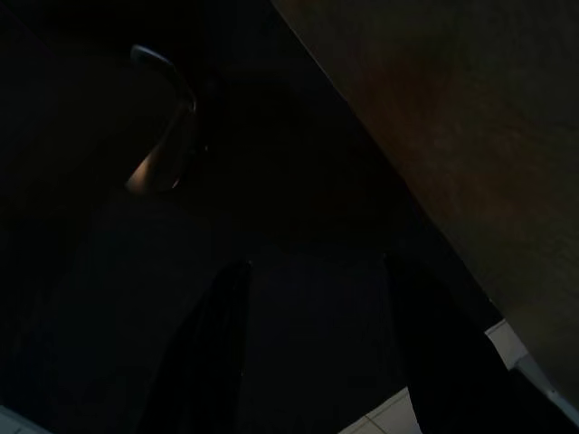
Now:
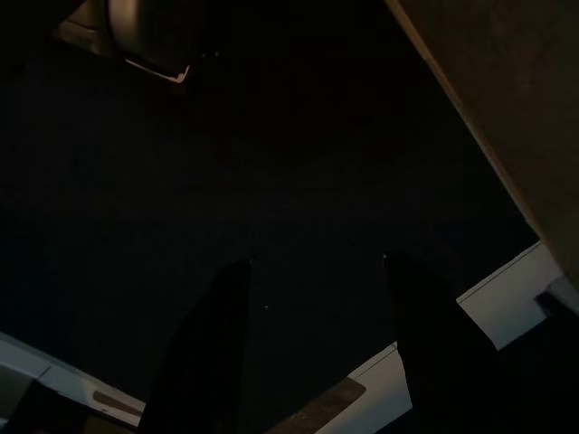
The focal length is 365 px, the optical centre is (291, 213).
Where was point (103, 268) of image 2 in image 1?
[90, 338]
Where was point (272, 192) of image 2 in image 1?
[255, 271]
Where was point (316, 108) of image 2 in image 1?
[296, 198]
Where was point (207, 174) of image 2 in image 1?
[195, 253]
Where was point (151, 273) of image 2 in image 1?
[136, 345]
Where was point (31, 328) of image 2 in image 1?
[11, 398]
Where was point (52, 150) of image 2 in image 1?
[54, 229]
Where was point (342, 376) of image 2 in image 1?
out of view
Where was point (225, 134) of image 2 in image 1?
[213, 219]
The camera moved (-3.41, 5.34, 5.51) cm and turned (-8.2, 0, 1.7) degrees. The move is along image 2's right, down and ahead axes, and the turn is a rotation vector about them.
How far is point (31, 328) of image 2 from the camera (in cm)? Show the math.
Same point in image 1: (11, 398)
Lens distortion: small
Corrected for the turn = (11, 398) rotated by (8.2, 0, -1.7) degrees = (32, 344)
Shift in y = 344 - 328 = 16 px
Pixels from centre = 344 - 213 = 131 px
Depth = (focal length · move down - pixels from centre · move ahead) / shift = (365 · 5.34 - 131 · 5.51) / 16 = (1949.1 - 721.81) / 16 = 1227.29 / 16 = 76.7 cm
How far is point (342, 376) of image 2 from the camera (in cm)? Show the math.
Same point in image 1: out of view, so can't triangulate
Depth by eye ≈ 92.6 cm
